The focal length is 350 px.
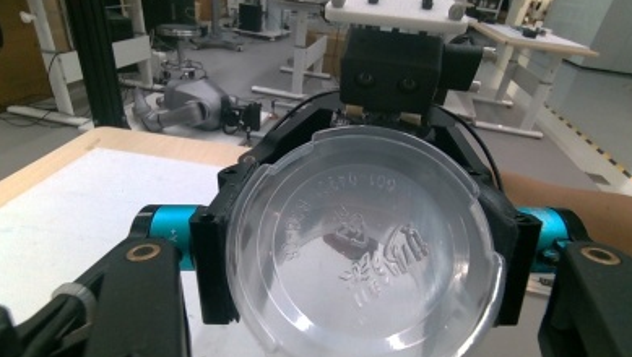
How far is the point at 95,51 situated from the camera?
115.7cm

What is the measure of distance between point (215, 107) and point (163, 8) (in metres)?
2.04

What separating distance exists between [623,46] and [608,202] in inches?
239.16

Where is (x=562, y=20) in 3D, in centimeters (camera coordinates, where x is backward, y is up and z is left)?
(-482.3, 217.2, -338.4)

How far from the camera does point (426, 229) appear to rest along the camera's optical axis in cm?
8.7

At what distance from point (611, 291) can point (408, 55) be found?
112 mm

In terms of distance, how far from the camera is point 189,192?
0.49 metres

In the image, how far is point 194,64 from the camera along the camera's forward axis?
9.839ft

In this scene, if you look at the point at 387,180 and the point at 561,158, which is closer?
the point at 387,180

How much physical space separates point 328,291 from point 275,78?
3603 mm

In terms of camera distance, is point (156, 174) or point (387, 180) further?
point (156, 174)

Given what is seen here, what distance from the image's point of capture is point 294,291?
83 millimetres

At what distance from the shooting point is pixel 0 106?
2003 millimetres

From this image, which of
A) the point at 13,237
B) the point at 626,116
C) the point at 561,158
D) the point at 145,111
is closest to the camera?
the point at 13,237

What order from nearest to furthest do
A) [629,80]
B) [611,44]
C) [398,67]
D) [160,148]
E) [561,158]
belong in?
[398,67]
[160,148]
[561,158]
[611,44]
[629,80]

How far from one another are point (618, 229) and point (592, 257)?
281 millimetres

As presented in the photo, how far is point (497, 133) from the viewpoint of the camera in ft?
10.02

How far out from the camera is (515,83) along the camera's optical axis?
3.91 metres

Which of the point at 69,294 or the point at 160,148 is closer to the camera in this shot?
the point at 69,294

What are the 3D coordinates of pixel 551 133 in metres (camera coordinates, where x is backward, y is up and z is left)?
(-3.209, 0.408, -2.156)

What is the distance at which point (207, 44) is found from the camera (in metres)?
4.39

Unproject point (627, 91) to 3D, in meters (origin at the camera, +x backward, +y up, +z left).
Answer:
(-4.917, 1.216, -4.365)

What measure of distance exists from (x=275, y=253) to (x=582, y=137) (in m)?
3.99
